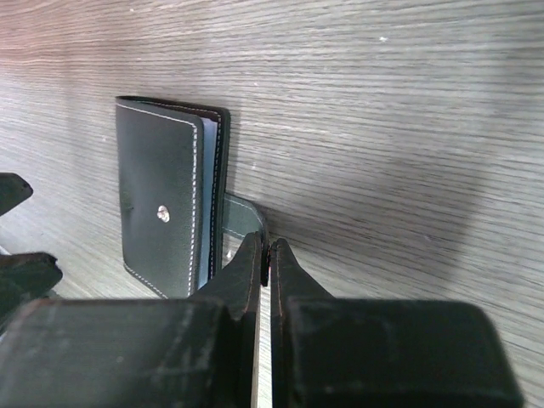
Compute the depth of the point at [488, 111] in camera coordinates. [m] I'd estimate 0.099 m.
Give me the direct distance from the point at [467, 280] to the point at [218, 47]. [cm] Roughly 14.0 cm.
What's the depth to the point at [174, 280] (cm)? The depth is 17.9 cm.
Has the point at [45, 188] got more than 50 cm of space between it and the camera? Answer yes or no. No.
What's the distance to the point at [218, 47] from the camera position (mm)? 153 mm from the camera.
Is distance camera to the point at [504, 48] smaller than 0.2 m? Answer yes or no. Yes.
